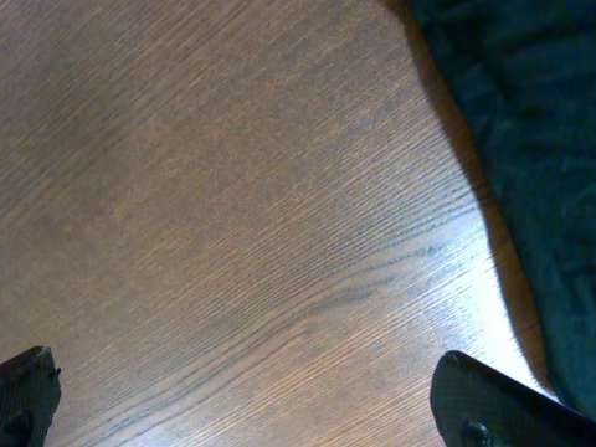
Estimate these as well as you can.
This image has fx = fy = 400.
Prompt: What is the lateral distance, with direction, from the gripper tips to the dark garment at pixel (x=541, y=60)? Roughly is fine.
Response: Maybe 15 centimetres right.

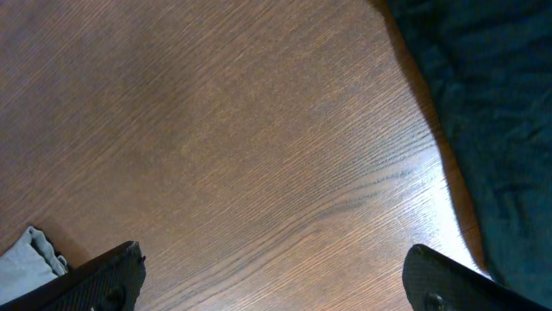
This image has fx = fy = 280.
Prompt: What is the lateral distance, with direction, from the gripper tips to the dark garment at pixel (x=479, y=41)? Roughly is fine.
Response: Maybe 15 centimetres right.

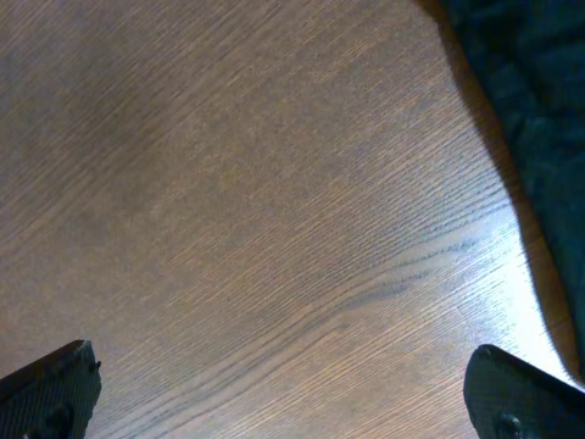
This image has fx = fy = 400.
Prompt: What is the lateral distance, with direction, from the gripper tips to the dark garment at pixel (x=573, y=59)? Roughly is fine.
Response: Maybe 15 centimetres right.

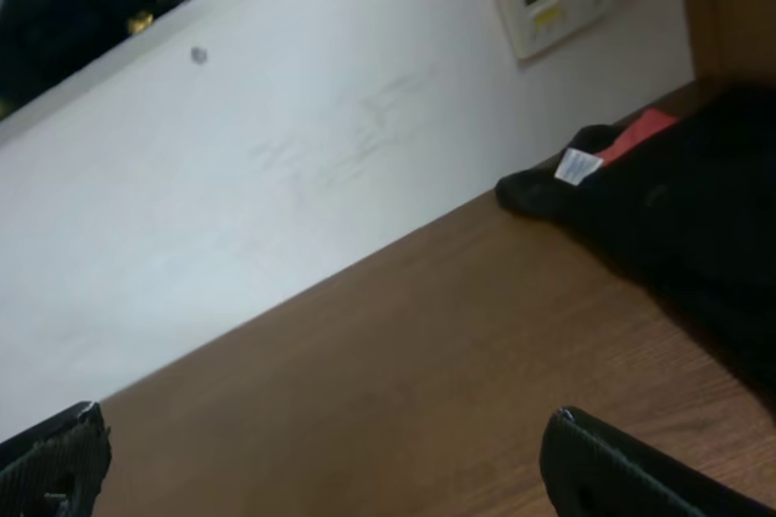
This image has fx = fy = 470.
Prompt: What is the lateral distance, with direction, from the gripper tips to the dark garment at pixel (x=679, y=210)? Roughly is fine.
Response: Maybe 28 centimetres right.

